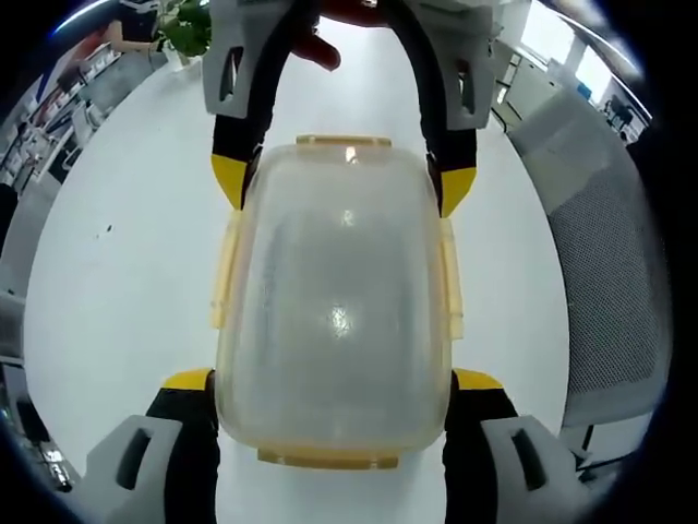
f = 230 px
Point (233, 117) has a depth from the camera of 76 millimetres.
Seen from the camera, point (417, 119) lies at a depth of 252 millimetres.
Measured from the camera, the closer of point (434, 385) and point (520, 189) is point (434, 385).
